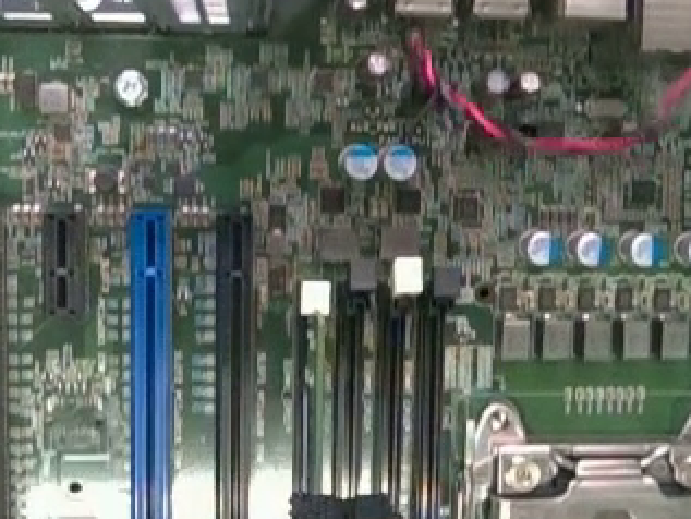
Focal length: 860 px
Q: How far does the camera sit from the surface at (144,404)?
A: Maybe 8.2 in.
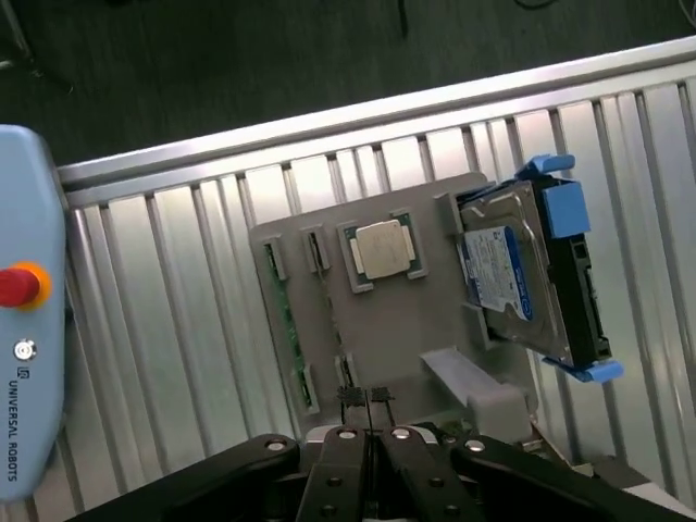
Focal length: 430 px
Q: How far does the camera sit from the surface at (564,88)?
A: Maybe 14.9 in.
